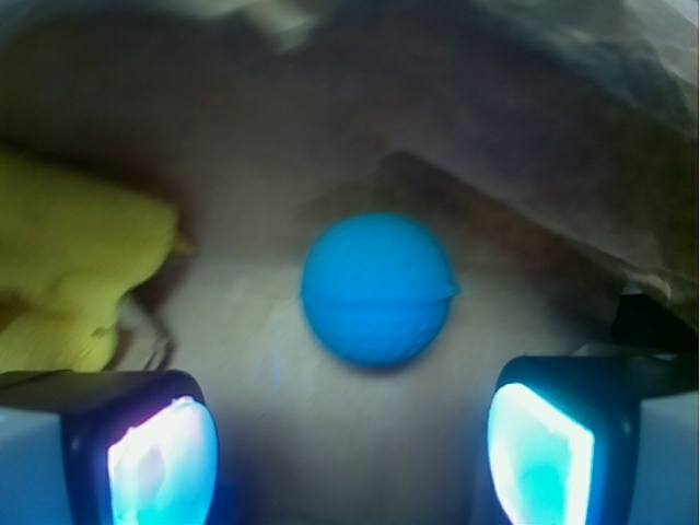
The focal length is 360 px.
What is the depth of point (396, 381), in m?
0.108
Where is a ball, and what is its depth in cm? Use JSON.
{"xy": [380, 287], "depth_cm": 8.1}
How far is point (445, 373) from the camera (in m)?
0.108
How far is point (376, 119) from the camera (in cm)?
7.7
